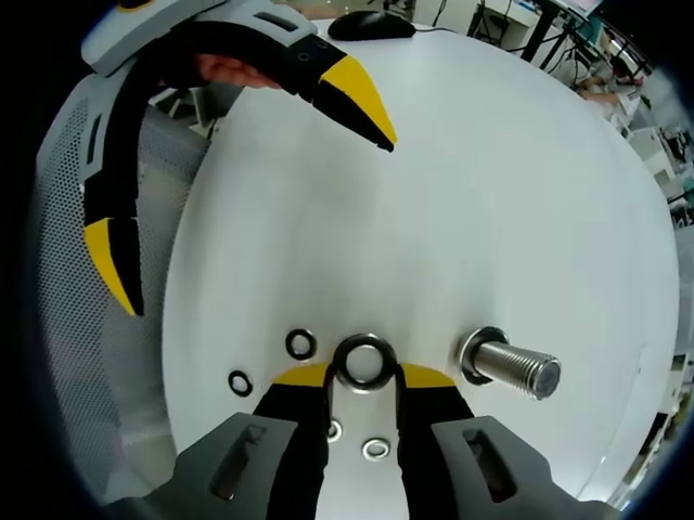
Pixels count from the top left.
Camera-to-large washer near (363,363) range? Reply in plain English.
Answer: From the lens, the large washer near (363,363) is about 0.126 m away.
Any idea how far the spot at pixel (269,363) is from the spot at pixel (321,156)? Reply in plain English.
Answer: The spot at pixel (269,363) and the spot at pixel (321,156) are 0.142 m apart.
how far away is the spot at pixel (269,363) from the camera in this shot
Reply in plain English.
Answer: The depth of the spot at pixel (269,363) is 0.127 m.
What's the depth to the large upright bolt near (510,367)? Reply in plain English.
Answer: The estimated depth of the large upright bolt near (510,367) from the camera is 0.076 m.
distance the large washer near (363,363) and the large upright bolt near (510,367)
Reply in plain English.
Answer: The vector from the large washer near (363,363) to the large upright bolt near (510,367) has a length of 0.080 m.
